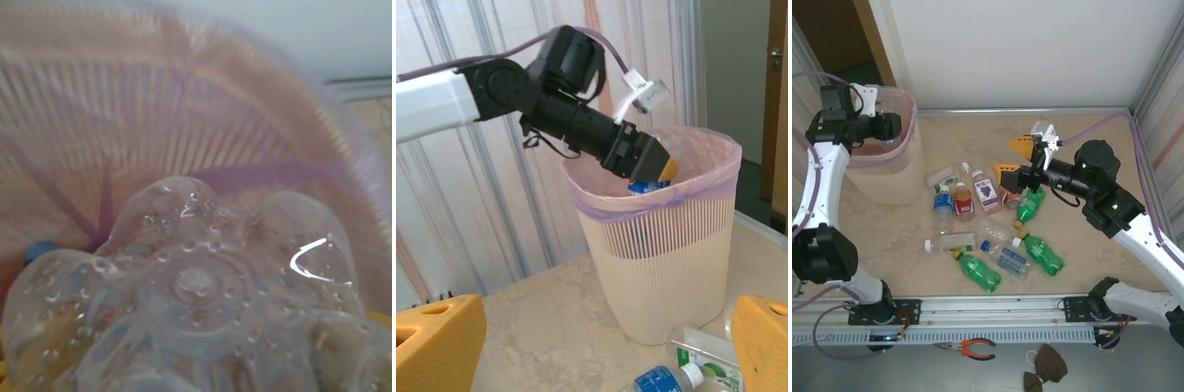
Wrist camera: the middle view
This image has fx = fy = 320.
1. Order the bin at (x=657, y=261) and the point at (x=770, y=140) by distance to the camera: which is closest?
bin at (x=657, y=261)
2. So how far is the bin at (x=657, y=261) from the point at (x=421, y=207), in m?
0.514
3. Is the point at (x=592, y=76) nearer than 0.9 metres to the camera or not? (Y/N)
Y
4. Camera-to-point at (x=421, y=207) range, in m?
0.688
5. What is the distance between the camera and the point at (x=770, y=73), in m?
1.884
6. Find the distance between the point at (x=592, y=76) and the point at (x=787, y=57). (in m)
0.493
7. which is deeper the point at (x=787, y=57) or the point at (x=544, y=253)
point at (x=544, y=253)
